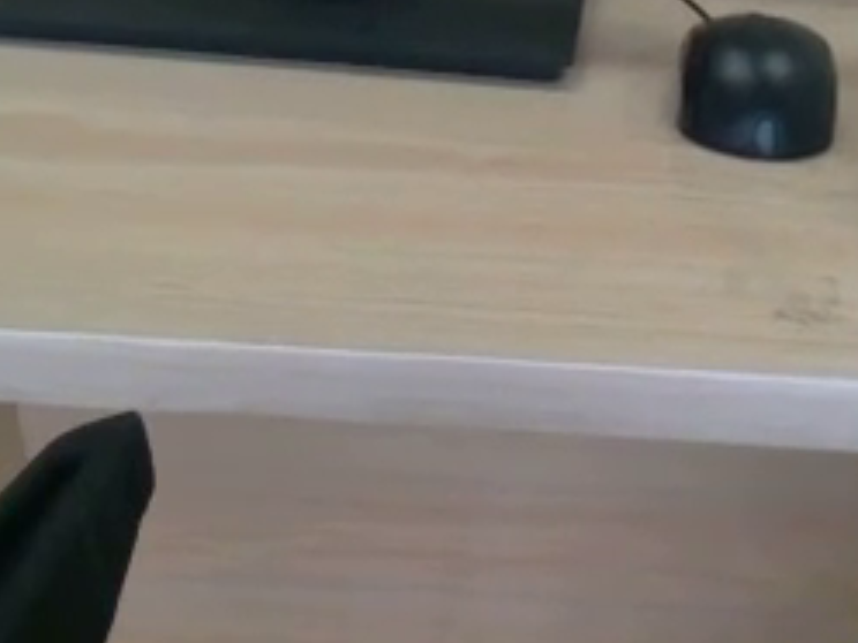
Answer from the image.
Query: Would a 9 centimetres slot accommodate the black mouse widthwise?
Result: yes
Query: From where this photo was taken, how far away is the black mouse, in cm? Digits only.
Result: 36
